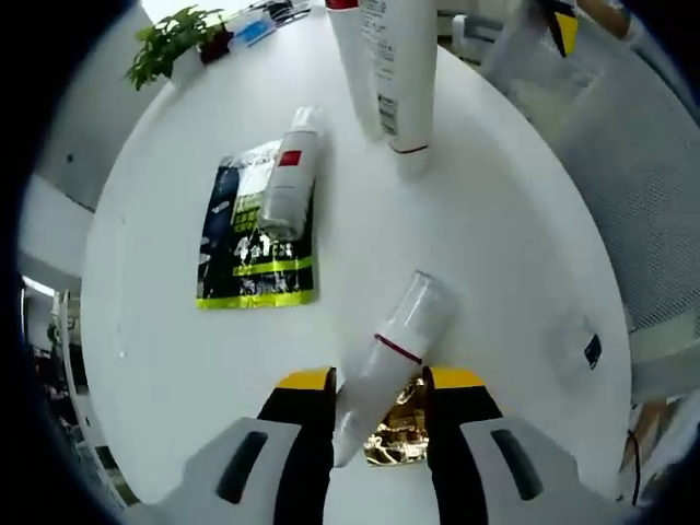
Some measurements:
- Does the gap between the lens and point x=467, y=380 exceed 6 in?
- No.
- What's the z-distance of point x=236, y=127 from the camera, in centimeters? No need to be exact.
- 21 cm.
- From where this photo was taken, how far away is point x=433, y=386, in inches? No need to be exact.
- 3 in.
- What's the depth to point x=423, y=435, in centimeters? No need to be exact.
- 11 cm.
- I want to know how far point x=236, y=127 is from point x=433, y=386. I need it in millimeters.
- 326 mm.
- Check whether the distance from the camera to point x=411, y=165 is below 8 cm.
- No.
